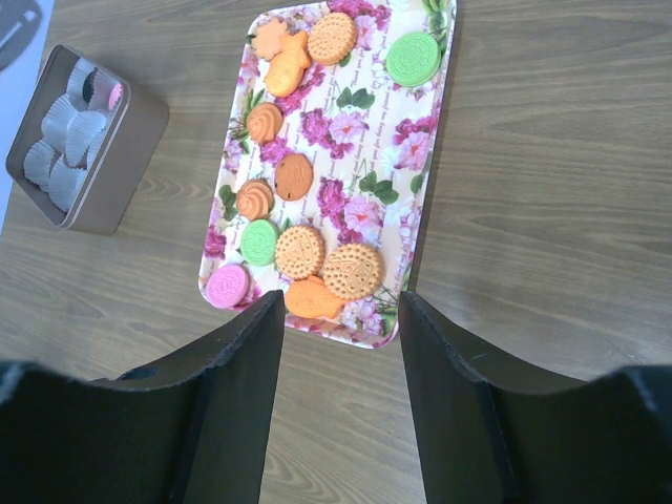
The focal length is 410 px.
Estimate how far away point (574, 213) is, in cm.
27.7
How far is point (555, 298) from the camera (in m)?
0.277
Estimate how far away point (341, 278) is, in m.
0.328
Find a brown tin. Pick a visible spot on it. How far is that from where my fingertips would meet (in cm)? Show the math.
Where the fingertips would meet: at (337, 302), depth ≈ 14.9 cm
Brown tin: at (126, 158), depth ≈ 47.5 cm
Ahead = object depth - fingertip depth = 47.5 - 14.9 = 32.6 cm
Right of the fingertips ≈ -24.9 cm
Down from the fingertips ≈ -13.1 cm
Straight-line distance = √(ahead² + right² + down²) = √(32.6² + (-24.9)² + (-13.1)²) = 43.1 cm
